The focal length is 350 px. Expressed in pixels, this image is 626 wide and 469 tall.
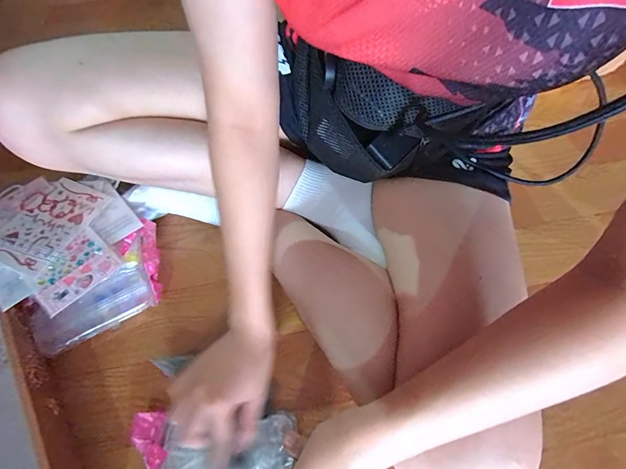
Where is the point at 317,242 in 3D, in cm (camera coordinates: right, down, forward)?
(0.6, 0.8, 41.7)

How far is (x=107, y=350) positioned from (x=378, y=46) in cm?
42.7

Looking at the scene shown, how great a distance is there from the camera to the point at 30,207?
409 mm

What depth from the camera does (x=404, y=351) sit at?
12.05 inches

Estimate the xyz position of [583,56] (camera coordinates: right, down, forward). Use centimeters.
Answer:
(13.8, -9.1, 17.5)

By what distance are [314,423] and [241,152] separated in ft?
0.938

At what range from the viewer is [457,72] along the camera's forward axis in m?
0.209

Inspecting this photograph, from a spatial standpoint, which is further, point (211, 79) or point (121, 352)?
point (121, 352)

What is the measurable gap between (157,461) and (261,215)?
0.261 m

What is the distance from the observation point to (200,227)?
498 millimetres

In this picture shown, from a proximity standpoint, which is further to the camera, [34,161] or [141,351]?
[141,351]

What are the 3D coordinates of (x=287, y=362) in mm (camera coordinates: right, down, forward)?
(-28, 145, 405)

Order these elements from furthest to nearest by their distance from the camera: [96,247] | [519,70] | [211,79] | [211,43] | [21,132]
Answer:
[96,247]
[21,132]
[211,79]
[211,43]
[519,70]

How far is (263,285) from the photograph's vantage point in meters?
0.355

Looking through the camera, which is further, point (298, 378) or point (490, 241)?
point (298, 378)

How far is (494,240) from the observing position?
352mm

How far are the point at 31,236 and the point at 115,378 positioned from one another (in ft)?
0.604

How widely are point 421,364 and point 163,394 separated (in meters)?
0.284

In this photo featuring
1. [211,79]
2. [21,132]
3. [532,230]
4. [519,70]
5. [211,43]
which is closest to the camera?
[519,70]

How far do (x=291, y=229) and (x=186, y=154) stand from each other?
147 millimetres

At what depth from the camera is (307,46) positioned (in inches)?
15.28

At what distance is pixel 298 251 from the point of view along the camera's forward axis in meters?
0.412

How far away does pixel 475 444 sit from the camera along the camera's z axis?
264mm
